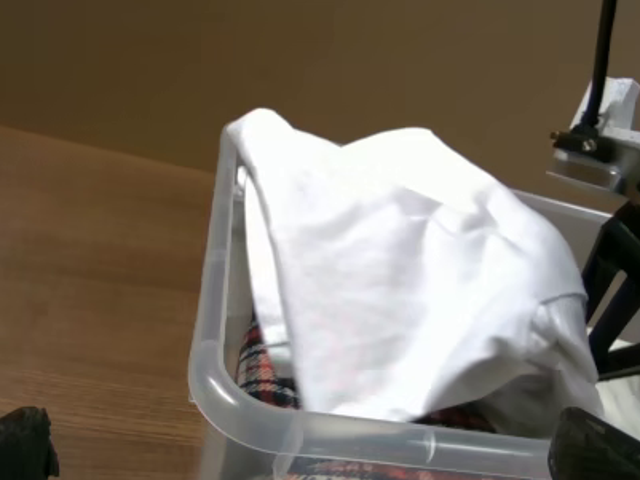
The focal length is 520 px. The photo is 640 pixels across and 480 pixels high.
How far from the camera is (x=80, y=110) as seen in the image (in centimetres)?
55.4

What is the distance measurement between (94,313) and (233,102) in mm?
303

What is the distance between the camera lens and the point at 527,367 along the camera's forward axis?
0.637ft

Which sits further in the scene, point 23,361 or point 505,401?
point 23,361

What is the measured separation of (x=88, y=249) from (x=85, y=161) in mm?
168

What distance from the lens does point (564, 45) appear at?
57.4 cm

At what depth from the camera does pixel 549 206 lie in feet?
1.405

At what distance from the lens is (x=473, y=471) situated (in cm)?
16.5

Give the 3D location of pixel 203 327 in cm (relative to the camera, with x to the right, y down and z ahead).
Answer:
(-3.9, 2.9, 17.2)

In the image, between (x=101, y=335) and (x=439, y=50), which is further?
(x=439, y=50)

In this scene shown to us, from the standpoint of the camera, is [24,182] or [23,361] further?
[24,182]

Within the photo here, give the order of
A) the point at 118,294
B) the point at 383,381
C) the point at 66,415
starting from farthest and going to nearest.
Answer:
the point at 118,294, the point at 66,415, the point at 383,381

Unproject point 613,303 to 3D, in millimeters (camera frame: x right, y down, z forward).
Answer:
(138, 30, 246)

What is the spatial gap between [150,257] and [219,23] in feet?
0.841

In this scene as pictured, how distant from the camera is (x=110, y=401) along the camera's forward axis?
0.958ft

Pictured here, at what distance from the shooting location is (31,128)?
1.829 ft

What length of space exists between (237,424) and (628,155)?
22.0cm

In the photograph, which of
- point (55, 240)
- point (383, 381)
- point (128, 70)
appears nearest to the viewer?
point (383, 381)

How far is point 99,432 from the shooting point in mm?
272

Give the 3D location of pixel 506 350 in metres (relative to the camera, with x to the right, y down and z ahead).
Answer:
(0.068, 0.041, 0.191)

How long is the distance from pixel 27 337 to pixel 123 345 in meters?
0.057

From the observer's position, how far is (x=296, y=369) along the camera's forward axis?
0.645 ft

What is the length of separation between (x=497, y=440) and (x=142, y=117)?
0.510 meters
